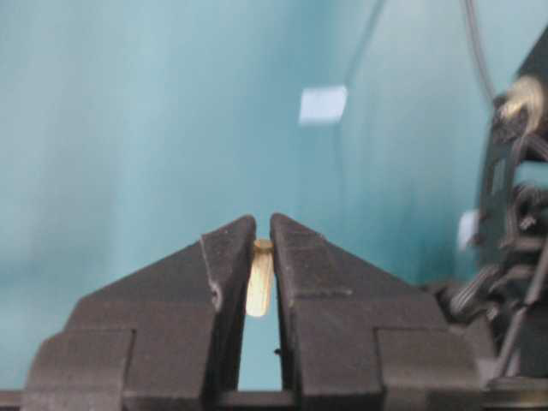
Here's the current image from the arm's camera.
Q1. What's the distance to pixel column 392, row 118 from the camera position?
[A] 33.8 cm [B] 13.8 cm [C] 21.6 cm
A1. [A]

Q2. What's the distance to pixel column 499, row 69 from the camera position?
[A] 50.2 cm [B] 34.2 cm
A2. [B]

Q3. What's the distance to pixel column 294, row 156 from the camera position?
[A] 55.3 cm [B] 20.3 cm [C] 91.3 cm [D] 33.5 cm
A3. [D]

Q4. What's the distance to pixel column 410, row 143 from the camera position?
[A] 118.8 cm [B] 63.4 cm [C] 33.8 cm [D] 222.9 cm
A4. [C]

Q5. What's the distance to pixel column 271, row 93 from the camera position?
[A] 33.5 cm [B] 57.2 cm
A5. [A]

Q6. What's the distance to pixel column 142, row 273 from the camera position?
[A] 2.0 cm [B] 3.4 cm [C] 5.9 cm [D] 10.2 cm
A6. [D]

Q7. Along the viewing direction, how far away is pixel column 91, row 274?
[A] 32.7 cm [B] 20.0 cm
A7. [A]

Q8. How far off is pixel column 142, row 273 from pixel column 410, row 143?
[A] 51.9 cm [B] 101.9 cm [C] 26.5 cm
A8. [C]

